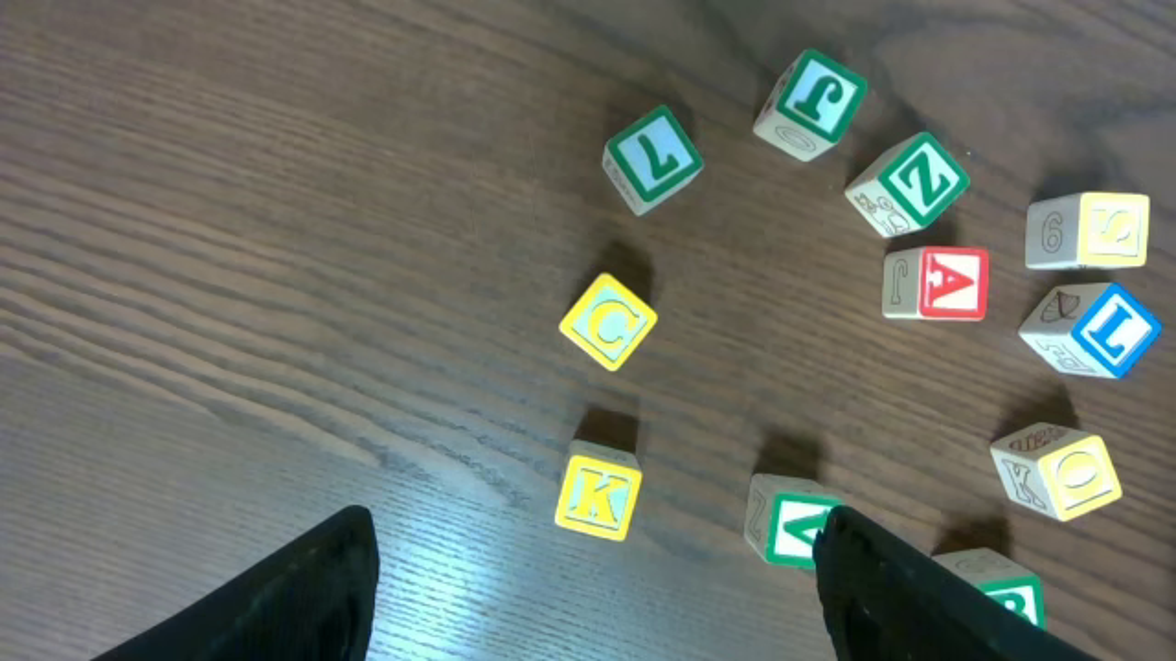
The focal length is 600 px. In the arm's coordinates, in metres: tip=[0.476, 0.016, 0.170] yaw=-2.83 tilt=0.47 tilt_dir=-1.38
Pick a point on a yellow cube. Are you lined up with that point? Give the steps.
Yellow cube: at (610, 320)
Spot straight below the gripper: (566, 408)
Offset right in the picture ≈ 0.017 m
Offset up in the picture ≈ 0.039 m
Picture right, in the arm's axes = (cos(yaw), sin(yaw)) = (cos(-2.83), sin(-2.83)) = (-0.952, -0.307)
Picture up, in the arm's axes = (-sin(yaw), cos(yaw)) = (0.307, -0.952)
Move = offset right * picture right + offset up * picture up = 0.017 * (-0.952, -0.307) + 0.039 * (0.307, -0.952) = (-0.004, -0.042) m
New position = tip + move = (0.476, 0.016) + (-0.004, -0.042) = (0.472, -0.026) m
Distance to move = sqrt((-0.004)^2 + (-0.042)^2) = 0.042 m
Lined up (within 0.02 m)? 0.042 >= 0.02, so no
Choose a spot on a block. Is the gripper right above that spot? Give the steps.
Block: at (1092, 331)
Spot straight below the gripper: (566, 408)
Offset right in the picture ≈ 0.221 m
Offset up in the picture ≈ 0.037 m
Picture right, in the arm's axes = (cos(yaw), sin(yaw)) = (cos(-2.83), sin(-2.83)) = (-0.952, -0.307)
Picture up, in the arm's axes = (-sin(yaw), cos(yaw)) = (0.307, -0.952)
Move = offset right * picture right + offset up * picture up = 0.221 * (-0.952, -0.307) + 0.037 * (0.307, -0.952) = (-0.199, -0.103) m
New position = tip + move = (0.476, 0.016) + (-0.199, -0.103) = (0.277, -0.087) m
Distance to move = sqrt((-0.199)^2 + (-0.103)^2) = 0.224 m
Lined up (within 0.02 m)? 0.224 >= 0.02, so no
